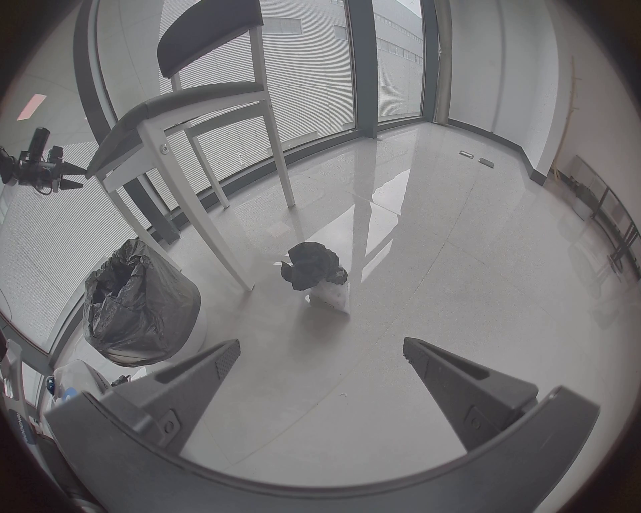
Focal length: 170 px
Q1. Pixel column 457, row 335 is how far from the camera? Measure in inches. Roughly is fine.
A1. 12

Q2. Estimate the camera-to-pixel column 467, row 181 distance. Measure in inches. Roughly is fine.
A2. 27

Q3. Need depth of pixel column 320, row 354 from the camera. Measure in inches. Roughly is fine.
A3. 13

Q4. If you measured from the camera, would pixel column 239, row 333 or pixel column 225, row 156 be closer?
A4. pixel column 239, row 333

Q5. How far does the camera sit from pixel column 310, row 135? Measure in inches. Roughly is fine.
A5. 39

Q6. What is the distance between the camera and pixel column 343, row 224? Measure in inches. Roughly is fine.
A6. 22

